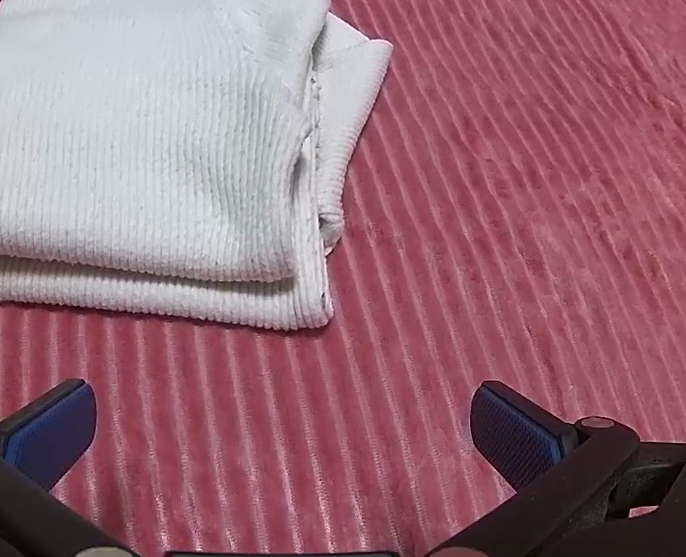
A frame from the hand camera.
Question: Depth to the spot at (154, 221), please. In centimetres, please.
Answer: Roughly 23.5 cm from the viewpoint.

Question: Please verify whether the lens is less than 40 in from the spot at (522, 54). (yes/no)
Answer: yes

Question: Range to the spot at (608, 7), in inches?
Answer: Around 17.0 in.

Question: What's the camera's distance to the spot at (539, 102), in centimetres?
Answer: 36.5 cm.

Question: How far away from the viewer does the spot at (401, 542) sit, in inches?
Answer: 8.7 in.

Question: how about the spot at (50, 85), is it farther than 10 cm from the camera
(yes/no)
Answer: yes

